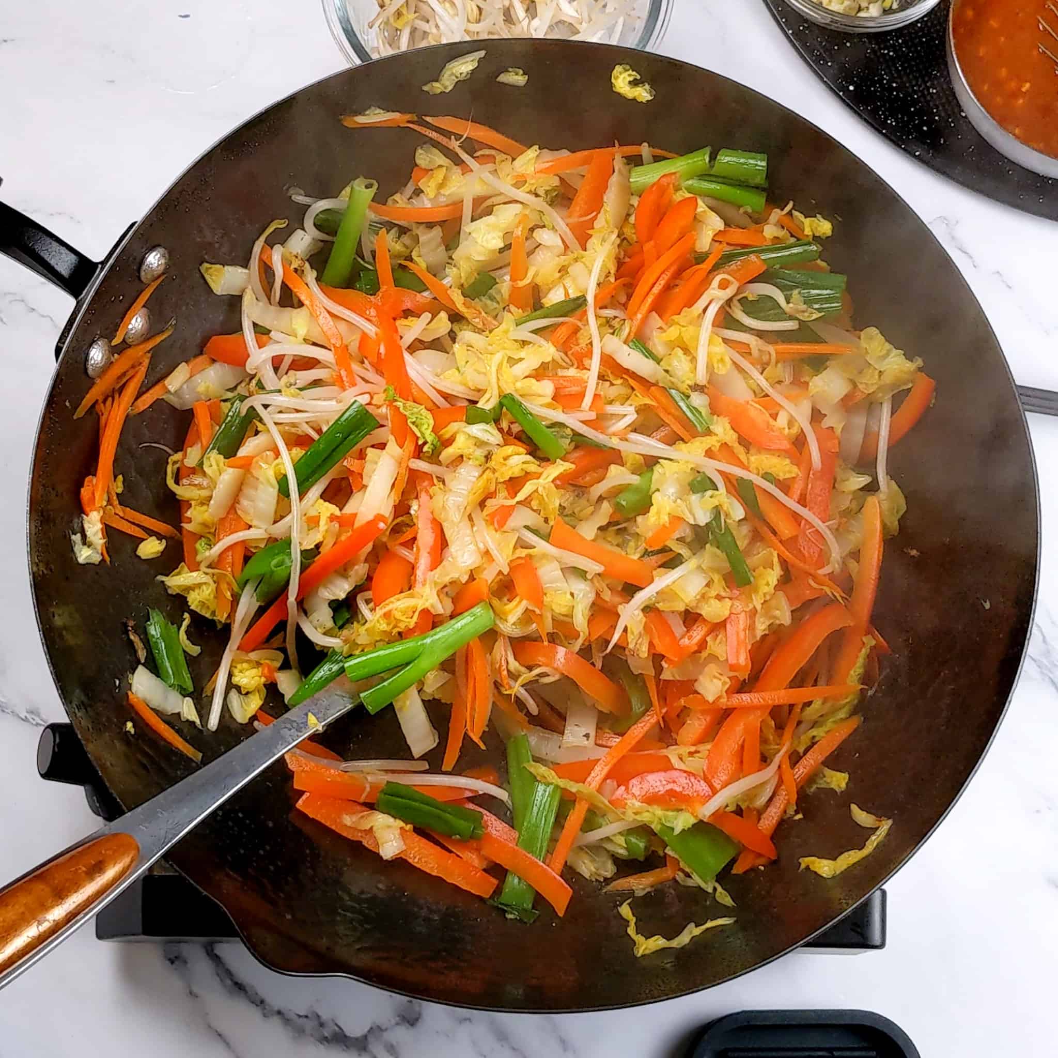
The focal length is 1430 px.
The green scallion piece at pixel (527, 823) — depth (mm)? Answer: The green scallion piece at pixel (527, 823) is at a depth of 485mm.
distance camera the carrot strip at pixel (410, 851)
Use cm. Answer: Relative to the camera, the carrot strip at pixel (410, 851) sits at a depth of 48cm.
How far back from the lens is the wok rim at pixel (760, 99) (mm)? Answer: The z-distance from the camera to the wok rim at pixel (760, 99) is 483mm.
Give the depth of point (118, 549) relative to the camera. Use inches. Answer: The distance between the lens and point (118, 549) is 19in.
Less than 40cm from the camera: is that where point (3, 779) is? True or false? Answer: false
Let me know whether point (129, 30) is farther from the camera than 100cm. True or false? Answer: false
